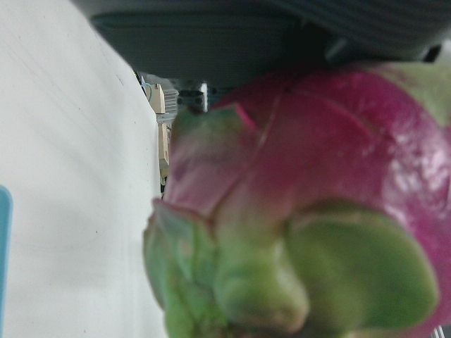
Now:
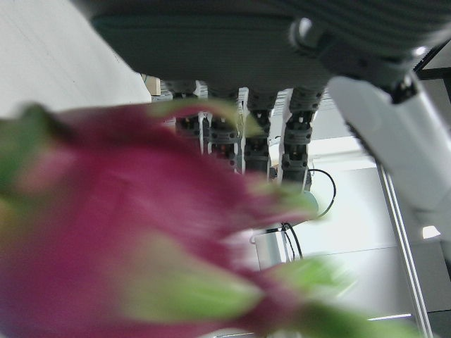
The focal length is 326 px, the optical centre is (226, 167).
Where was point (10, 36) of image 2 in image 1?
[17, 73]
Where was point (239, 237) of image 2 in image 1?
hidden
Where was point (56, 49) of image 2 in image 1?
[62, 80]
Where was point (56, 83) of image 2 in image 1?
[62, 113]
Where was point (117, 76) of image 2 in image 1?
[122, 98]
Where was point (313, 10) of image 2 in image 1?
on the gripper
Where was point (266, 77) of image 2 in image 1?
moved
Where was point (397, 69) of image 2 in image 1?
on the gripper
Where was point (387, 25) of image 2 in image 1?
on the gripper
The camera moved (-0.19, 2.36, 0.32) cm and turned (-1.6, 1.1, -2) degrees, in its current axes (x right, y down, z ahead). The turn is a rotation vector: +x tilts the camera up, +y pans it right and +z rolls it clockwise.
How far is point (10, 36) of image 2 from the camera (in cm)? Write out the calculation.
In image 1: (17, 73)
Lens distortion: small
Corrected for the turn = (17, 73) rotated by (1.6, -1.1, 2) degrees = (10, 54)
Shift in y = 54 - 36 = 18 px
Pixels from centre = 54 - 167 = -113 px
Depth = (focal length * move down - pixels from centre * move ahead) / shift = (326 * 2.36 - (-113) * 0.32) / 18 = (769.36 - (-36.16)) / 18 = 805.52 / 18 = 44.8 cm
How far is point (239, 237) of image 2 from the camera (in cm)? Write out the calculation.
In image 1: hidden, so can't triangulate
Depth: about 15.6 cm
